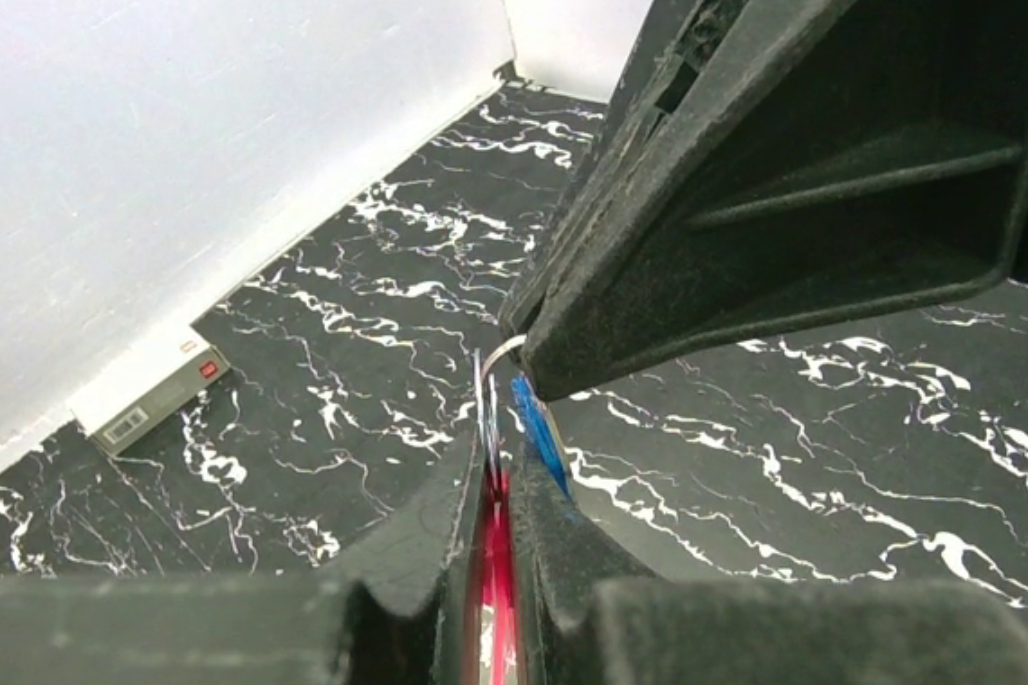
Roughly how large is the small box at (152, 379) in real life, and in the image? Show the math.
Actual span ≈ 11.0 cm
Endpoints: (86, 431), (205, 340)
Span in pixels = sqrt((205 - 86)^2 + (431 - 340)^2) = 150 px
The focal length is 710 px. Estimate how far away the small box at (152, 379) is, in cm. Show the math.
Depth = focal length * actual span / span in pixels = 710 * 11.0 / 150 = 52.1 cm
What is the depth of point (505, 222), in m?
0.651
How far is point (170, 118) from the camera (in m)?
0.612
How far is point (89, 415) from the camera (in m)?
0.545
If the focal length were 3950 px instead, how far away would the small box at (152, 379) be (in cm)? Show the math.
Depth = focal length * actual span / span in pixels = 3950 * 11.0 / 150 = 289.7 cm
